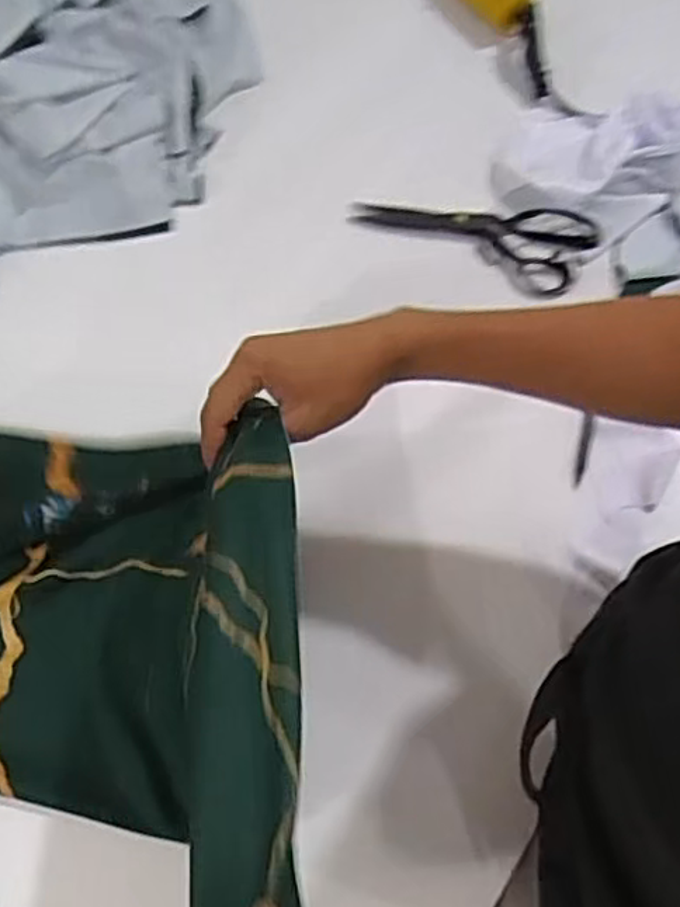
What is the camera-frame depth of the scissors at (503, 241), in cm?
77.4
